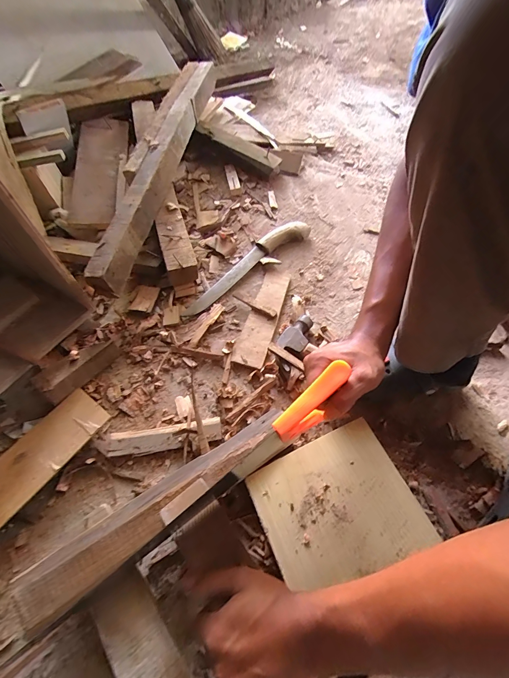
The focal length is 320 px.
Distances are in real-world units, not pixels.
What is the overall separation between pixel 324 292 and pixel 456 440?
13.96 inches

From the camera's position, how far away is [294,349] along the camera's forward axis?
56.7 cm

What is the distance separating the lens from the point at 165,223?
709 millimetres

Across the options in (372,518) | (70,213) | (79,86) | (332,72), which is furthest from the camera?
(332,72)

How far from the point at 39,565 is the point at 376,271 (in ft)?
1.667

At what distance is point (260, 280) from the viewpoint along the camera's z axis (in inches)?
27.40

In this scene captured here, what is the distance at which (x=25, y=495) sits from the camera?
44.9 cm

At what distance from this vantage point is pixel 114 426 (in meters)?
0.528

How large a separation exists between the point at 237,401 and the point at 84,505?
26.9 cm

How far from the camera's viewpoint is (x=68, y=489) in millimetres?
475

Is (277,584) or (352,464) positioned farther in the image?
(352,464)

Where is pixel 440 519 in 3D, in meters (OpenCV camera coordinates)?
(0.254, 0.247, 0.437)

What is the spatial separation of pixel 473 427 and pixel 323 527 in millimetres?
295

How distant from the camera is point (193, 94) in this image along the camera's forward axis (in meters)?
0.866

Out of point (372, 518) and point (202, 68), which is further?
point (202, 68)

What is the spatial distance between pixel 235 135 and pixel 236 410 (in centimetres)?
81.5

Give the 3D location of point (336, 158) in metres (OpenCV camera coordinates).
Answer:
(0.257, -0.568, 1.005)

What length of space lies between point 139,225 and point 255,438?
0.469 metres

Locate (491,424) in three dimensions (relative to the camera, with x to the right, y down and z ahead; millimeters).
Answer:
(377, 137, 509)

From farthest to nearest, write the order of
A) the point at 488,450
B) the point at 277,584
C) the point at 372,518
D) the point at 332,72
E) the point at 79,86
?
the point at 332,72
the point at 79,86
the point at 488,450
the point at 372,518
the point at 277,584

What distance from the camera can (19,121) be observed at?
28.86 inches

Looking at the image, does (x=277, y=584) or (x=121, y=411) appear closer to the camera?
(x=277, y=584)

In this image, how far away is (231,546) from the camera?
1.406 ft
